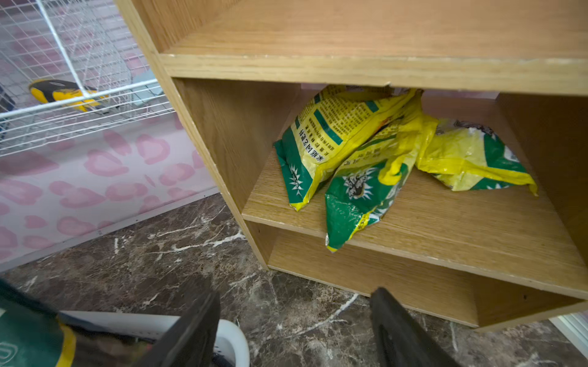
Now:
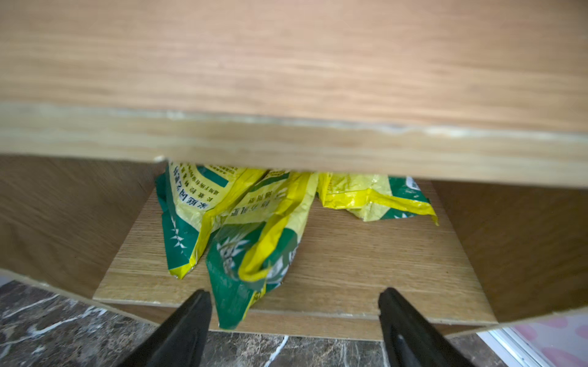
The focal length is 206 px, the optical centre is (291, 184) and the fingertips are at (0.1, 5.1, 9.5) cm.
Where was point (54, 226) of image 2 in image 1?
[235, 157]
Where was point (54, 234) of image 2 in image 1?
[234, 163]
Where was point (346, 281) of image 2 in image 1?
[432, 234]
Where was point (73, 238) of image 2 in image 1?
[239, 169]
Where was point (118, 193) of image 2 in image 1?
[257, 147]
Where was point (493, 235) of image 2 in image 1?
out of view
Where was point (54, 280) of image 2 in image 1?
[231, 192]
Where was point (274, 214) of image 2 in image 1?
[392, 155]
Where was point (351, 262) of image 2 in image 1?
[438, 222]
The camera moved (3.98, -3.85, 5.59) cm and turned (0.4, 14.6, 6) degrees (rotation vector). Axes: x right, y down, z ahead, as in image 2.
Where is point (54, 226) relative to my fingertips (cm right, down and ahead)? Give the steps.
Same point in image 1: (235, 157)
Lens distortion: small
With the camera's turn undone = (235, 157) rotated by (-0.4, -14.6, -6) degrees = (170, 165)
Disparity in x = 170 - 54 = 116 px
Pixels from centre = 170 - 291 = -121 px
Depth = (focal length * move right - pixels from centre * move ahead) / disparity = (206 * 3.98 - (-121) * 5.59) / 116 = (819.88 - (-676.39)) / 116 = 1496.27 / 116 = 12.9 cm
Right of the camera ~ -14.9 cm
Down from the camera ~ 2.4 cm
Offset = (right, down, depth) - fingertips = (-14.9, 2.4, 12.9) - (0.1, 5.1, 9.5) = (-15.0, -2.7, 3.4) cm
Between the fingers? no
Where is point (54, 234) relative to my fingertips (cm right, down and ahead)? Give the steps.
Same point in image 1: (234, 163)
Lens distortion: small
With the camera's turn undone = (234, 163) rotated by (-0.4, -14.6, -6) degrees = (170, 172)
Disparity in x = 170 - 54 = 116 px
Pixels from centre = 170 - 291 = -121 px
Depth = (focal length * move right - pixels from centre * move ahead) / disparity = (206 * 3.98 - (-121) * 5.59) / 116 = (819.88 - (-676.39)) / 116 = 1496.27 / 116 = 12.9 cm
Right of the camera ~ -14.9 cm
Down from the camera ~ 2.9 cm
Offset = (right, down, depth) - fingertips = (-14.9, 2.9, 12.9) - (0.1, 5.1, 9.5) = (-15.0, -2.2, 3.4) cm
Between the fingers? no
